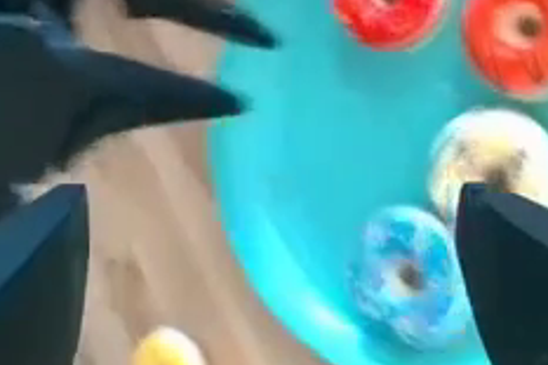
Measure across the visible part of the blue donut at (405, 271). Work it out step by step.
Physical size ~ 5.2 cm
Opposite edges: (387, 208), (423, 347)
Apparent size = sqrt((423 - 387)**2 + (347 - 208)**2) = 144 px
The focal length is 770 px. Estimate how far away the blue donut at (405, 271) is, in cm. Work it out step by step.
Distance from the camera = focal length * physical size / apparent size = 770 * 5.2 / 144 = 27.8 cm
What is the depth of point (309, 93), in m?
0.344
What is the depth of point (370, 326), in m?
0.308
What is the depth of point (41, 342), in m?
0.084
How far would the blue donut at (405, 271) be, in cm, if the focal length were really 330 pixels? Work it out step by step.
Distance from the camera = focal length * physical size / apparent size = 330 * 5.2 / 144 = 11.9 cm
